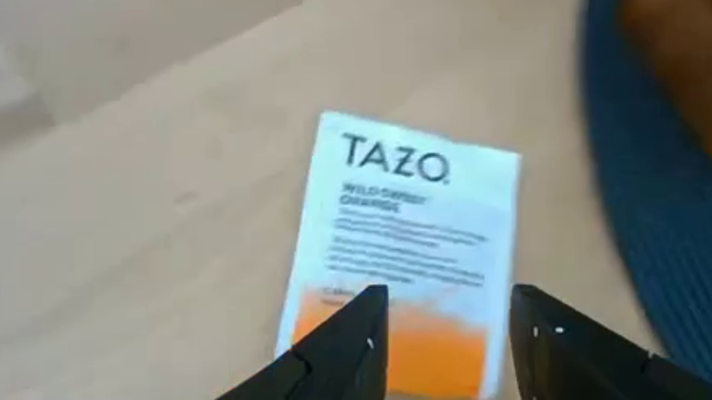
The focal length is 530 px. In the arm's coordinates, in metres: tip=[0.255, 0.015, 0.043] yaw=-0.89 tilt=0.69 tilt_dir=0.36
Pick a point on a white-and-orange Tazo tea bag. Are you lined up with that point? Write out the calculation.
White-and-orange Tazo tea bag: at (405, 280)
Where the gripper would land if lowered straight down: (380, 329)
Offset right in the picture ≈ 0.007 m
Offset up in the picture ≈ 0.015 m
Picture right, in the arm's axes = (cos(yaw), sin(yaw)) = (cos(-0.89), sin(-0.89)) = (0.629, -0.777)
Picture up, in the arm's axes = (-sin(yaw), cos(yaw)) = (0.777, 0.629)
Move = offset right × picture right + offset up × picture up = 0.007 × (0.629, -0.777) + 0.015 × (0.777, 0.629) = (0.016, 0.004) m
Target = tip + move = (0.255, 0.015) + (0.016, 0.004) = (0.271, 0.019) m
Length of the move = √(0.016² + 0.004²) = 0.016 m
Lined up (within 0.02 m)? 0.016 < 0.02, so yes
